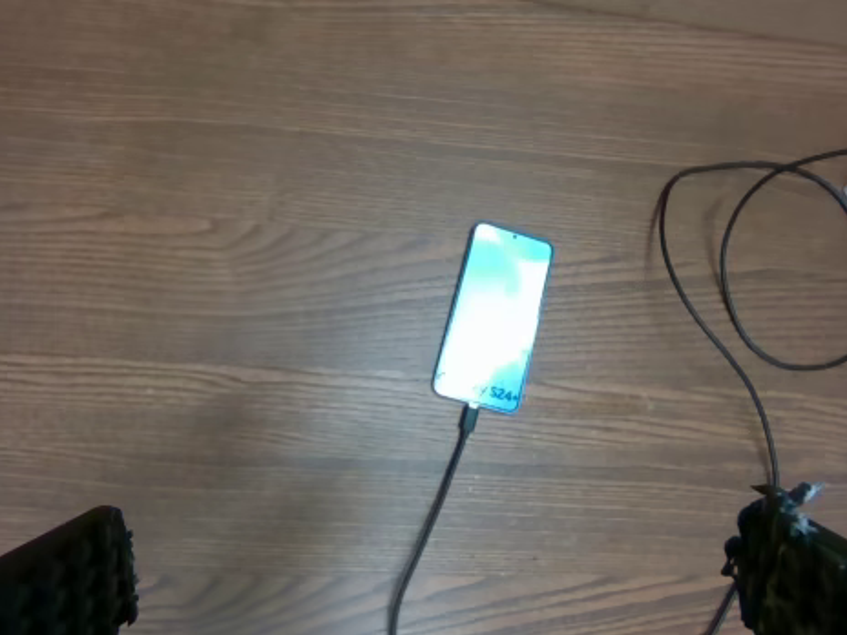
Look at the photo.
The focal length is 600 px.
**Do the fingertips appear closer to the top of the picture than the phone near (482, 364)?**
no

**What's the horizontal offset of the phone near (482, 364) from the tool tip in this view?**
55 mm right

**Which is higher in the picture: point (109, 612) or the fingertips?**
the fingertips

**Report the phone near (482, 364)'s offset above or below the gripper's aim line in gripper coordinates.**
177 mm down

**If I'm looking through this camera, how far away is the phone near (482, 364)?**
506 mm

